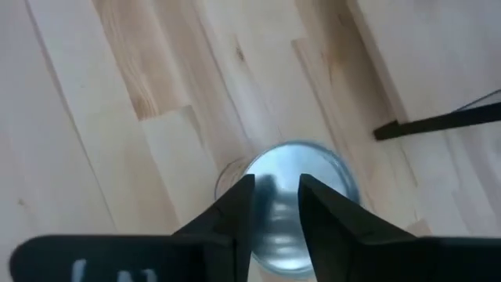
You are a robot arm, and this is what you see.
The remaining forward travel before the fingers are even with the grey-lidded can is 20 millimeters.
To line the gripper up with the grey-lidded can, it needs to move 11 millimeters right.
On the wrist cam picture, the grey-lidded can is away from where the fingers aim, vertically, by 4 millimeters up.
